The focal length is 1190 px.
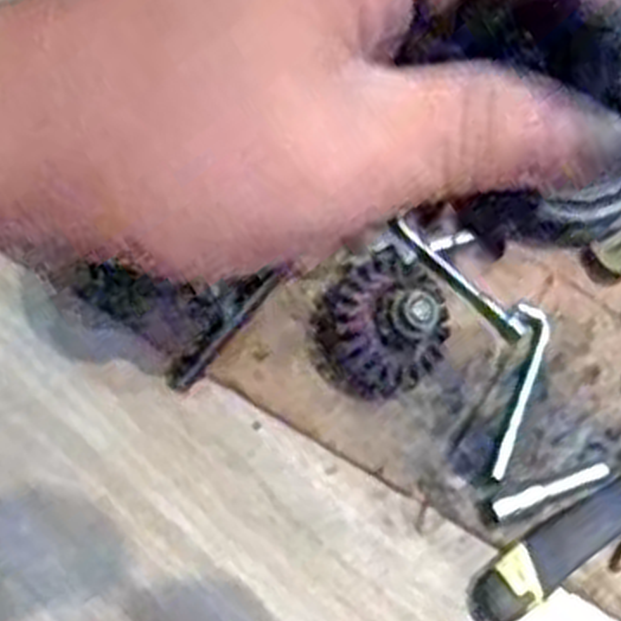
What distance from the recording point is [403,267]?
0.763m

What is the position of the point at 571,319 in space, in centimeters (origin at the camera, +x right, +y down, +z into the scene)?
(17.0, 0.6, 76.7)

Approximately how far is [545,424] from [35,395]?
0.330 metres

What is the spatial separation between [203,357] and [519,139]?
0.576 meters

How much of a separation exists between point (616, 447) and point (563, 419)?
0.038 metres

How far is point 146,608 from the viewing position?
2.427ft

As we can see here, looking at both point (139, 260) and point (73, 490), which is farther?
point (73, 490)

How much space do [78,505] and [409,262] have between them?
26.4cm

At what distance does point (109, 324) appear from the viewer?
792 millimetres

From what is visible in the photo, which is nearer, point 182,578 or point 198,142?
point 198,142

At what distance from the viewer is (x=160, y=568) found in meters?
0.746

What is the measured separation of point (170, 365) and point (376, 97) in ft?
1.923

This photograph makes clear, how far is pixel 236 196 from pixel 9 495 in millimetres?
598

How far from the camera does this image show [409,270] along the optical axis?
0.763 meters

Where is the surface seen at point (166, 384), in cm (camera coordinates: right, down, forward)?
(-9.3, 4.9, 77.7)

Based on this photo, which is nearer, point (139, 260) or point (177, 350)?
point (139, 260)

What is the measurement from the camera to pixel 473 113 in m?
0.213

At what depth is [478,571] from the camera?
28.63 inches

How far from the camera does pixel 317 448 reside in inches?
29.77

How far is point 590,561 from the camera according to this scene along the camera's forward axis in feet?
2.355

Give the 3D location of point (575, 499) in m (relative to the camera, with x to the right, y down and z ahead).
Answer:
(0.165, 0.118, 0.727)
